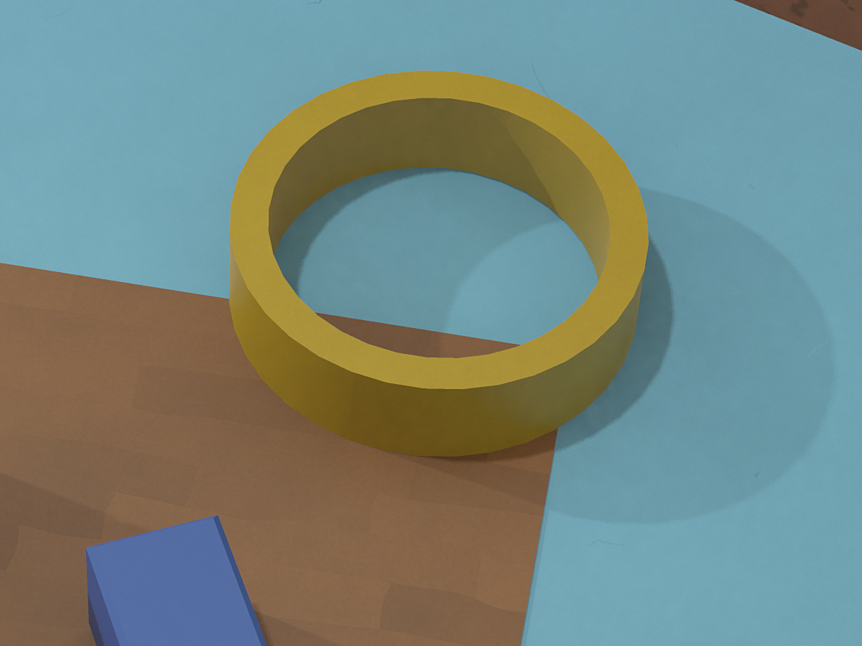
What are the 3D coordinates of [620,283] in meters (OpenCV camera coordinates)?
(0.042, -0.009, 0.774)

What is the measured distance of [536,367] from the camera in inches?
29.84

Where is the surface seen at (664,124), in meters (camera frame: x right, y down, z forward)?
(0.056, -0.047, 0.838)

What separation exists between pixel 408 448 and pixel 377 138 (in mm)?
82

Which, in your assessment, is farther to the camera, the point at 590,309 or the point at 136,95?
the point at 136,95

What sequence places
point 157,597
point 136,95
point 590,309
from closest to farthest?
point 157,597 < point 590,309 < point 136,95

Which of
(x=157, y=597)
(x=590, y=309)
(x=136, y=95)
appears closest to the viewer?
(x=157, y=597)

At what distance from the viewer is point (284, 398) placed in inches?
30.61

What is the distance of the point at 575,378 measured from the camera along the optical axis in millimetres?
768

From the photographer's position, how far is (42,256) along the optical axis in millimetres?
802

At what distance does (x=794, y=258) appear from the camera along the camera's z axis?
814mm

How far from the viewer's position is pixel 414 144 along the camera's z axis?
0.82m

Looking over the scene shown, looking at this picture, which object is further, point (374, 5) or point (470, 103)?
point (374, 5)

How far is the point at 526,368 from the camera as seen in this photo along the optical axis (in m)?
0.76

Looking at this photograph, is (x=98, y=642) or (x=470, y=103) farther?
(x=470, y=103)

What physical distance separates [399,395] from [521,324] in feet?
0.17

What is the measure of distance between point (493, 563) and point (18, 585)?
0.10 metres

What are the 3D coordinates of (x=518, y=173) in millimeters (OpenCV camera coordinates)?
(20, -35, 818)

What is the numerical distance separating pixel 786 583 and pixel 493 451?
0.07m

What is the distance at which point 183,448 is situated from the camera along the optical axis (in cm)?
76.9

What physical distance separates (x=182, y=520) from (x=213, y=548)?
0.04m

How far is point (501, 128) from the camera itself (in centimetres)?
81.0

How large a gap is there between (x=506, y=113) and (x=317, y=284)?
0.06m
